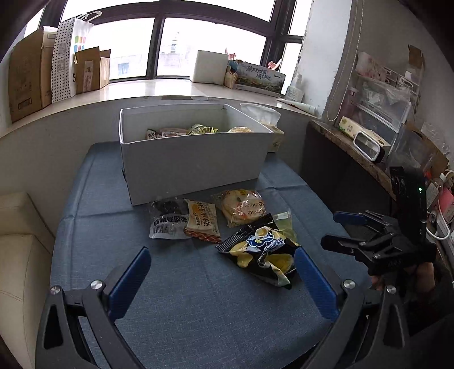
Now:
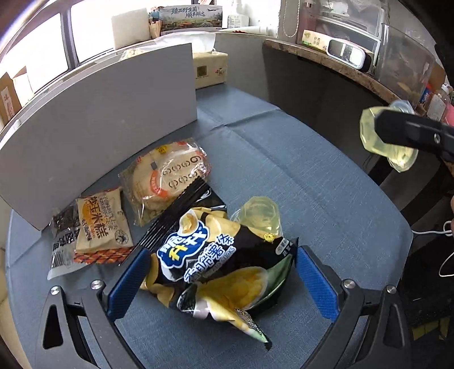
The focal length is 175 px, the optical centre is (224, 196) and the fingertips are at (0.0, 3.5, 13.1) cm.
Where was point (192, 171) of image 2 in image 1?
[259, 209]
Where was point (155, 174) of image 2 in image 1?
[240, 204]
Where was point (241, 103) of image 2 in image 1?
[285, 175]
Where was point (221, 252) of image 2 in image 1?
[279, 243]
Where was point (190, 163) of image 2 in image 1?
[258, 205]
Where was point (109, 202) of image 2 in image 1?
[210, 209]
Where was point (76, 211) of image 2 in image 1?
[180, 205]
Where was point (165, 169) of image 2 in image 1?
[246, 204]
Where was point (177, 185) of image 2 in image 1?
[251, 214]
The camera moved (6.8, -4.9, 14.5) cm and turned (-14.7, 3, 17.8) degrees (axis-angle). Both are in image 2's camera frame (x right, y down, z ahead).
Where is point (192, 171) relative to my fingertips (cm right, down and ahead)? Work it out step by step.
Same point in image 1: (259, 209)
Lens distortion: small
With the camera's turn undone = (259, 209) rotated by (14.7, -3, -17.8) degrees = (246, 154)
Parallax in x = 246 - 192 = 54 px
Pixels from centre = 246 - 224 = 22 px
Depth = (focal length × move right - pixels from centre × move ahead) / parallax = (175 × 6.8 - 22 × 14.5) / 54 = (1190 - 319) / 54 = 871 / 54 = 16.1 cm
Right of the camera = (x - centre x) × depth / focal length = (192 - 224) × 16.1 / 175 = -2.9 cm
Down from the camera = (y - centre y) × depth / focal length = (171 - 196) × 16.1 / 175 = -2.3 cm
Offset = (right, down, depth) - fingertips = (-2.9, -2.3, 16.1) - (0.0, 3.5, 13.1) = (-2.9, -5.8, 3.0) cm
Between the fingers? no
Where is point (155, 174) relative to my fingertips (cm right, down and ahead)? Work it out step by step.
Same point in image 1: (240, 204)
Lens distortion: small
With the camera's turn undone = (240, 204) rotated by (14.7, -3, -17.8) degrees = (226, 155)
Parallax in x = 226 - 155 = 71 px
Pixels from centre = 226 - 224 = 2 px
Depth = (focal length × move right - pixels from centre × move ahead) / parallax = (175 × 6.8 - 2 × 14.5) / 71 = (1190 - 29) / 71 = 1161 / 71 = 16.4 cm
Right of the camera ≈ -6.8 cm
Down from the camera ≈ -2.2 cm
Offset = (right, down, depth) - fingertips = (-6.8, -2.2, 16.4) - (0.0, 3.5, 13.1) = (-6.8, -5.7, 3.3) cm
Between the fingers? no
